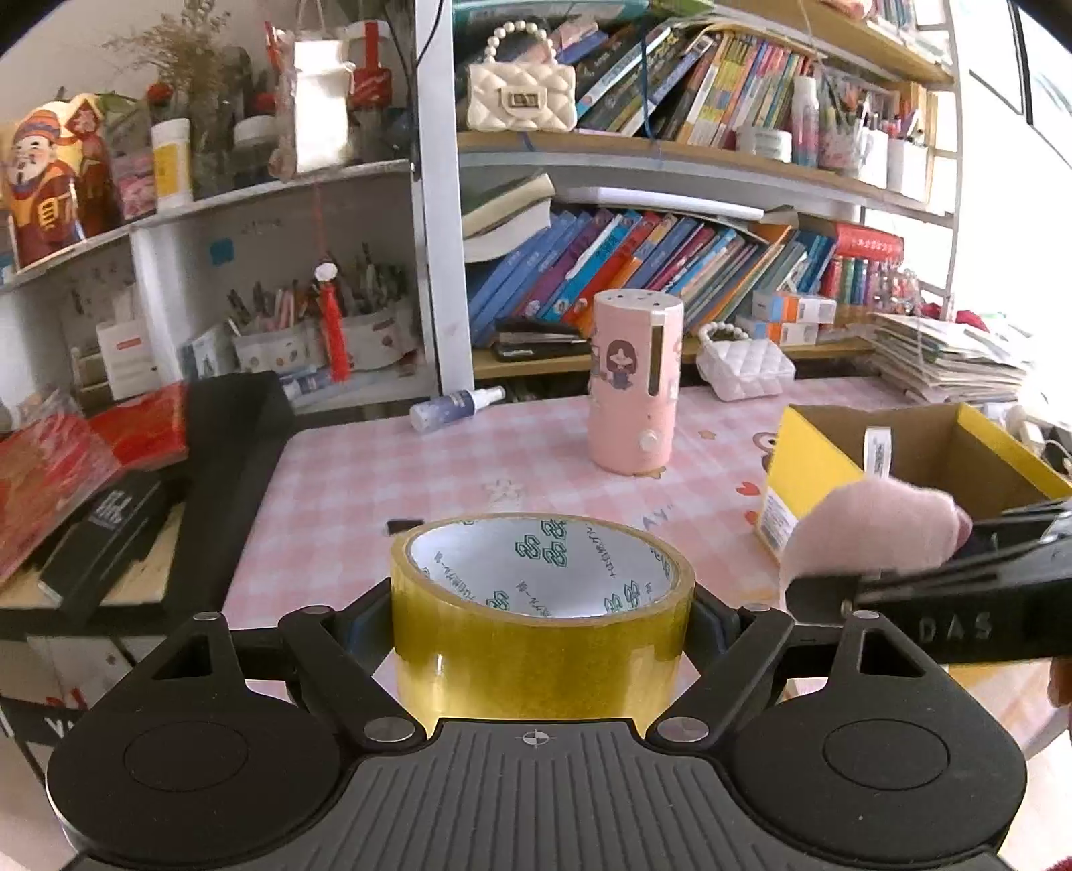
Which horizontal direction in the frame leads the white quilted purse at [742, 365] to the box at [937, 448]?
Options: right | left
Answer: right
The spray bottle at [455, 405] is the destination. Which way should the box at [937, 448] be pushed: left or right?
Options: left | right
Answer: left
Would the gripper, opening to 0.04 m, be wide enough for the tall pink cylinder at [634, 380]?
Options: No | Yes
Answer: No
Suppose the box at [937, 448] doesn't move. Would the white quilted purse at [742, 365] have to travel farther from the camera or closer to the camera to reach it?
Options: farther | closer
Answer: closer
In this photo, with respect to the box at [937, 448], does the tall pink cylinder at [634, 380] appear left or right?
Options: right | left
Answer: left
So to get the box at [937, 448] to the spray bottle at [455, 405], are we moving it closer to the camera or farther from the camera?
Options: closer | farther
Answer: farther
